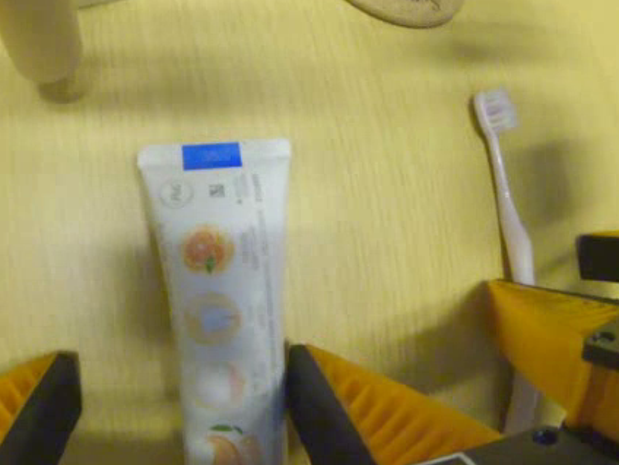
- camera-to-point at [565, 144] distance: 25.5 centimetres
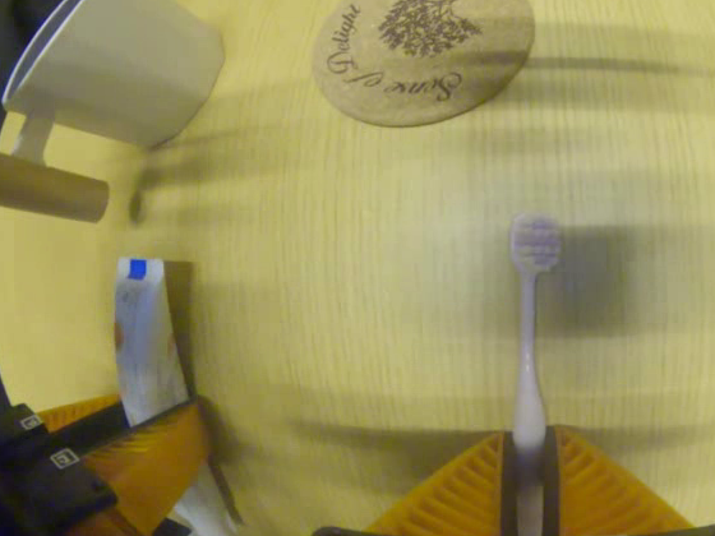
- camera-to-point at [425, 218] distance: 16.3 centimetres
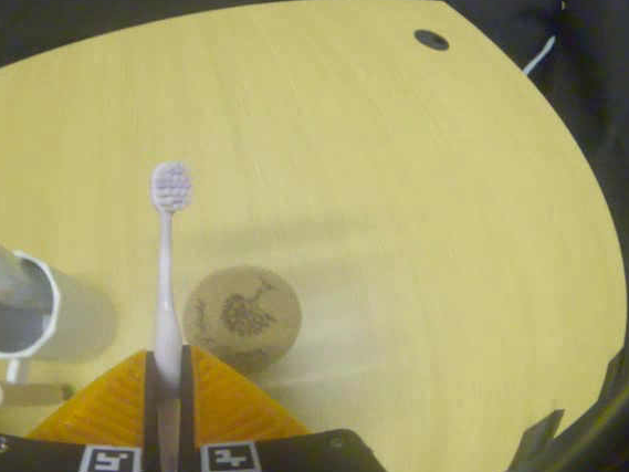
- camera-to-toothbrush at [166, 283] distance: 14.1 centimetres
